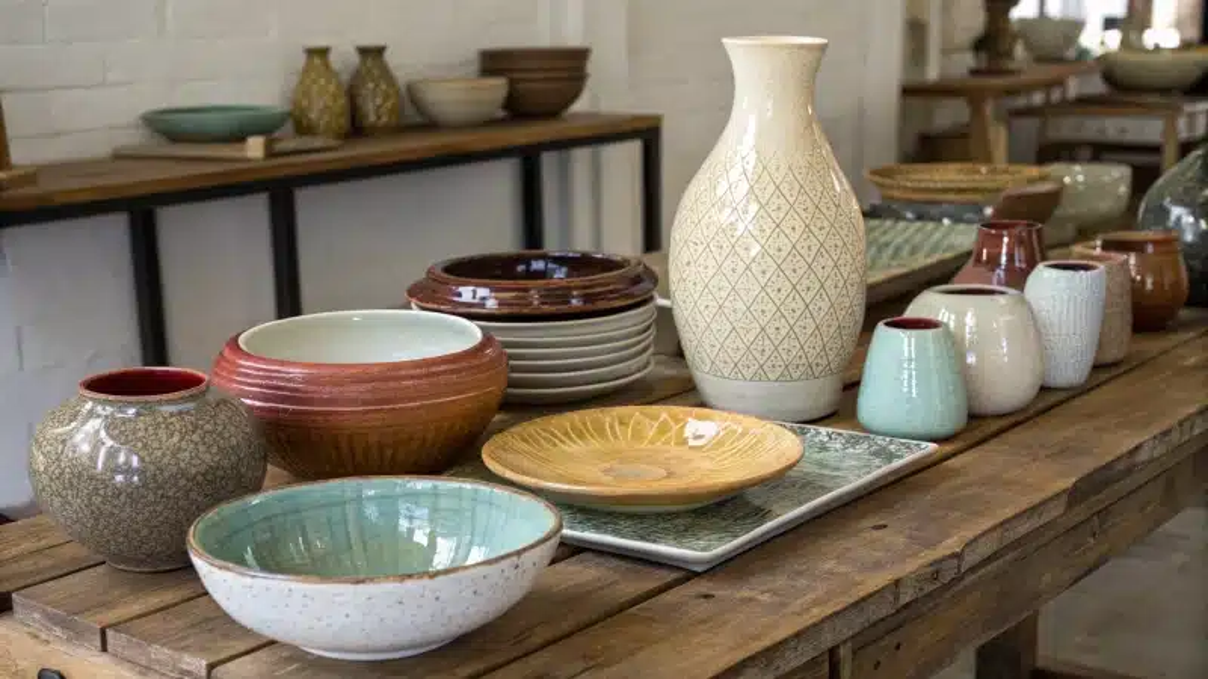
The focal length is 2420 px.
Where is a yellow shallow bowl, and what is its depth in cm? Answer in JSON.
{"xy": [642, 457], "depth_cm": 171.2}
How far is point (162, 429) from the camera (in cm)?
150.6
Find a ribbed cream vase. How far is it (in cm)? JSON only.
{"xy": [769, 248], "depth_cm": 181.1}
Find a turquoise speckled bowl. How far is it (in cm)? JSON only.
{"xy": [373, 562], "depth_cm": 149.5}
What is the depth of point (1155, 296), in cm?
220.6
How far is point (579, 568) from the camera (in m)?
1.553
